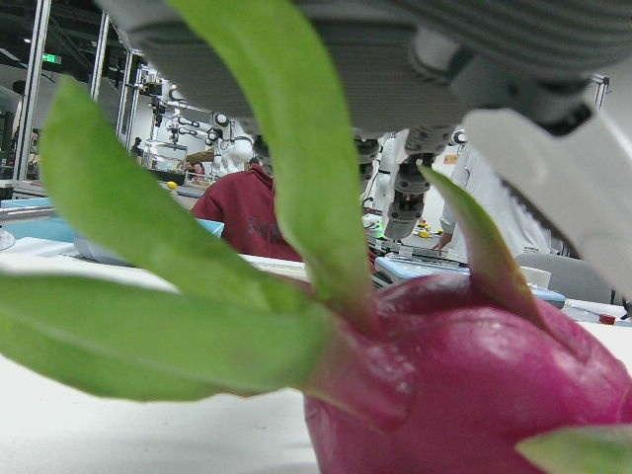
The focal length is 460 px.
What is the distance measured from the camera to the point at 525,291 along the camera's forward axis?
0.434 ft

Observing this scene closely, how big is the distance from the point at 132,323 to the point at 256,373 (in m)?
0.032

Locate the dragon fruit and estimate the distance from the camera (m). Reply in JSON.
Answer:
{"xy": [473, 386], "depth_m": 0.117}

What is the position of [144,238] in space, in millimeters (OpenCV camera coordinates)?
(-32, 1, 85)

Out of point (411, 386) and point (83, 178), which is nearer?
point (83, 178)

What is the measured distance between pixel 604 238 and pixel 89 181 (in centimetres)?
9.6

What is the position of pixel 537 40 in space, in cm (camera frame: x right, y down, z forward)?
(3.4, -3.0, 7.1)

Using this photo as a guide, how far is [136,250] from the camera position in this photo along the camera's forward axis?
8.5 cm

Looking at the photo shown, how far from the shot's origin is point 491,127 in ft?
0.286

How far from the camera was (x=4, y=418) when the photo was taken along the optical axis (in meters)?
0.201

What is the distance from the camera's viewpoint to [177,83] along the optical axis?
0.100 m

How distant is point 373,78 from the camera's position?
0.094m

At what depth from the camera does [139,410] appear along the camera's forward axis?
0.744ft

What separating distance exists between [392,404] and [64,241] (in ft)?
2.276

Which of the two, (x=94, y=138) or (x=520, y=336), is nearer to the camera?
(x=94, y=138)

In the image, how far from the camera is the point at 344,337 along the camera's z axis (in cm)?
11.3

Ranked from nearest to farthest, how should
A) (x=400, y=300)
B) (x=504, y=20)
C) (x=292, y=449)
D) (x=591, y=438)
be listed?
(x=504, y=20) < (x=591, y=438) < (x=400, y=300) < (x=292, y=449)

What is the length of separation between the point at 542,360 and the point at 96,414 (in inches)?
7.78
